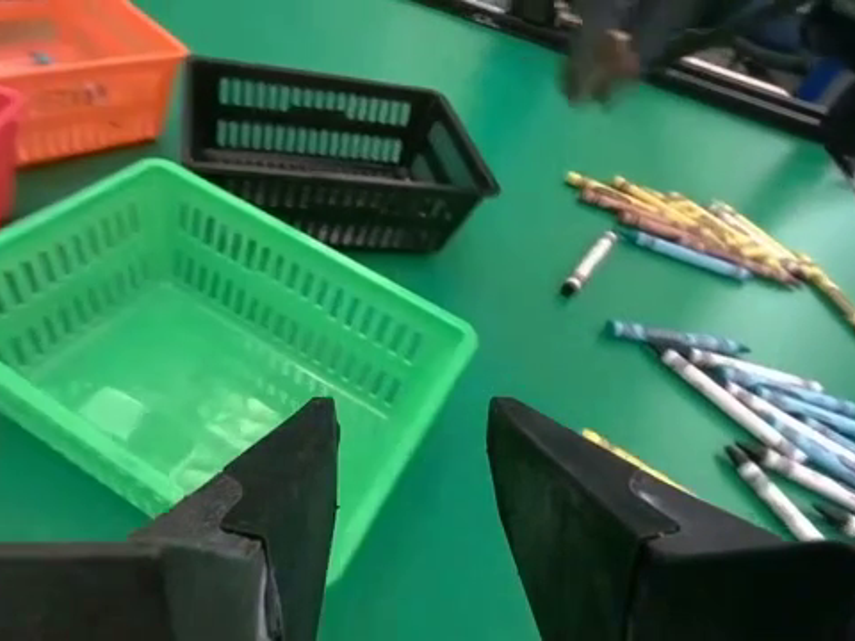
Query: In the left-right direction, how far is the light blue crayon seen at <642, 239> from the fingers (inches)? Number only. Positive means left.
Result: -7.3
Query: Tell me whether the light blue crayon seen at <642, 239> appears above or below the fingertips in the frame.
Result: Above
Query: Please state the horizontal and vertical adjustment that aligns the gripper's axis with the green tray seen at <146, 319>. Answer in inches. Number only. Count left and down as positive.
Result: 4.0, 1.1
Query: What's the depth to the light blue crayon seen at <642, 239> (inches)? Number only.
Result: 15.8
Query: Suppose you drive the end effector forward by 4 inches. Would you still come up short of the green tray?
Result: Yes
